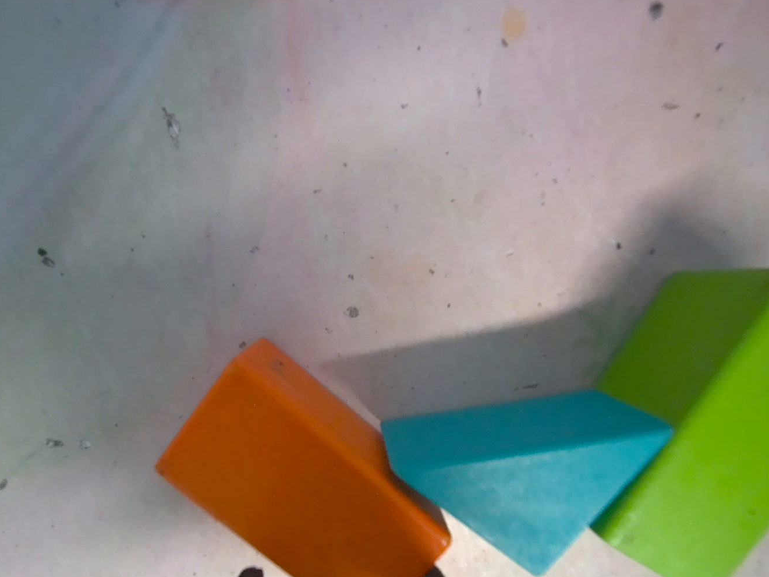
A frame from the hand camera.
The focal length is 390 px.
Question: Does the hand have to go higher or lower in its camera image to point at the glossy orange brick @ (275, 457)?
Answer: Up.

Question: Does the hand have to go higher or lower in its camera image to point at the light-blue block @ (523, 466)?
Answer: Up.

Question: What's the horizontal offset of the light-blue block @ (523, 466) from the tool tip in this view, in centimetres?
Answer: 4 cm right.

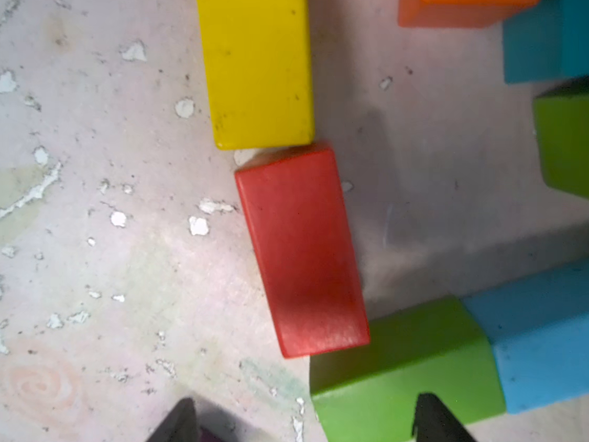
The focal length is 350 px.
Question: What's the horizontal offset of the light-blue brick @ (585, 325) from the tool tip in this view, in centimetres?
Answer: 9 cm right.

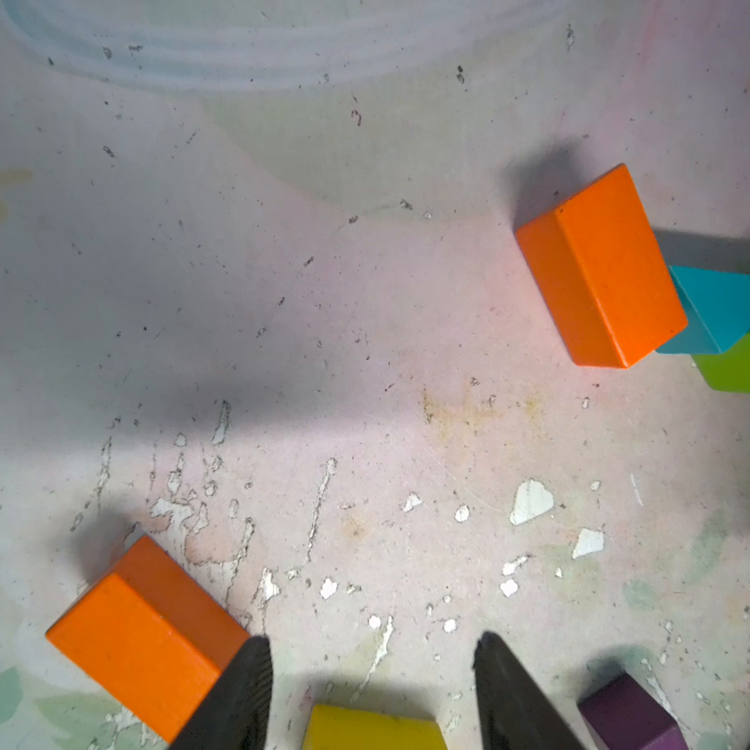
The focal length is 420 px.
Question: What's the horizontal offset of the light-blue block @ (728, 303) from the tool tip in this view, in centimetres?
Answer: 13 cm right.

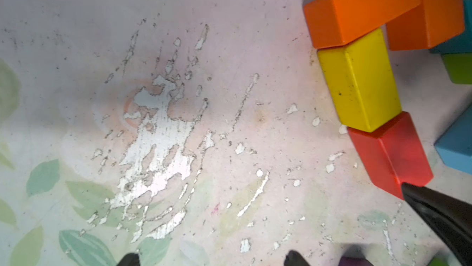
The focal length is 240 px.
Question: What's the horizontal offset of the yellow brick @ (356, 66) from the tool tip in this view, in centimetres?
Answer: 9 cm right.

